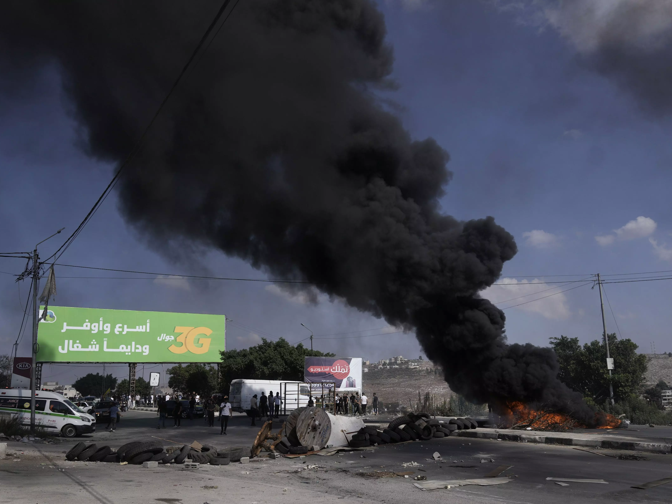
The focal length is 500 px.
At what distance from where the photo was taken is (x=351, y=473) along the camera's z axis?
10.7m

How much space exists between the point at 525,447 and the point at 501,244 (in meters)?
9.37

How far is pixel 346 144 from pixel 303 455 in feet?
50.1

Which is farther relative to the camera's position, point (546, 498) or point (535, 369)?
point (535, 369)

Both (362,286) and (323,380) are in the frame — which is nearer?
(362,286)

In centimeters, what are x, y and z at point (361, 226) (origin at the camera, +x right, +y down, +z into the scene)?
(120, -118, 2334)

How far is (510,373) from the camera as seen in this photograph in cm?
1977

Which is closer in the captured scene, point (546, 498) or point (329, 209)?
point (546, 498)

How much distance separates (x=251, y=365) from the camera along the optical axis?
48363 millimetres

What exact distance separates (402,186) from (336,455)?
14.5m

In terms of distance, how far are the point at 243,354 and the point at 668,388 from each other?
49.9 m

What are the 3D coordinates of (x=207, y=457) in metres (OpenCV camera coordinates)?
(-3.13, 4.98, 12.24)

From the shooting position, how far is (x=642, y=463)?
37.2 feet

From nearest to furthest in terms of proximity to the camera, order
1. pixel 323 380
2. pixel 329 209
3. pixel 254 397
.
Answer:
pixel 329 209 < pixel 254 397 < pixel 323 380

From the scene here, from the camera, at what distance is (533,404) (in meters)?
19.8

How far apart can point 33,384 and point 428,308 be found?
55.1 feet

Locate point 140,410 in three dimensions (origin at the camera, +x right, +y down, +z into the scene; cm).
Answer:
(-1833, 1491, 4730)

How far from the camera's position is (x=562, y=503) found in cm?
748

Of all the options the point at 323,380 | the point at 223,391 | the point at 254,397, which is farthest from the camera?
the point at 223,391

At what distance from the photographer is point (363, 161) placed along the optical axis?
980 inches

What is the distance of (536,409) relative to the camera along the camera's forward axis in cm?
1914

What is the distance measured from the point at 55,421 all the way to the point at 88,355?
15.6 m

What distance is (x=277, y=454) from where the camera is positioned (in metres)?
13.7
